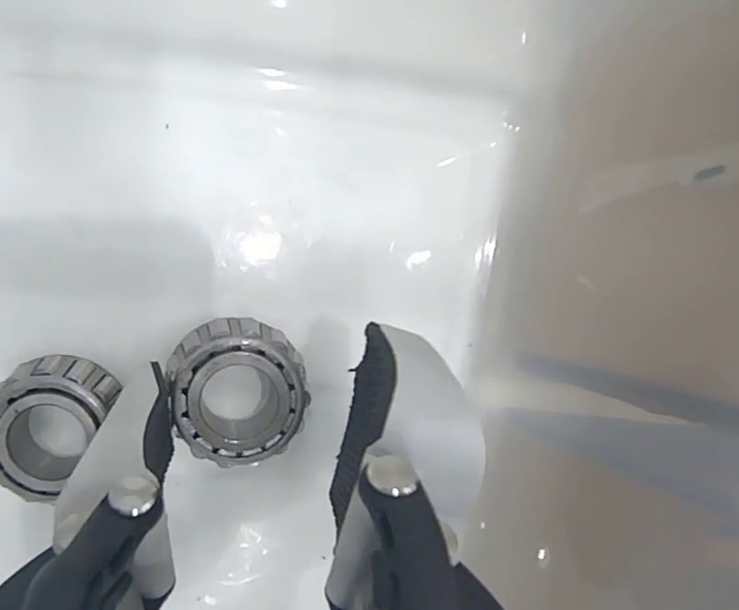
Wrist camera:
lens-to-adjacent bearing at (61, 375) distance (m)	0.10
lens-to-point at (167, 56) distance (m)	0.12
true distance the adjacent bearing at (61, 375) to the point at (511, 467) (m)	0.12
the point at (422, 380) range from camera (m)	0.10
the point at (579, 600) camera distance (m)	0.10
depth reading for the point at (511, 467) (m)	0.13
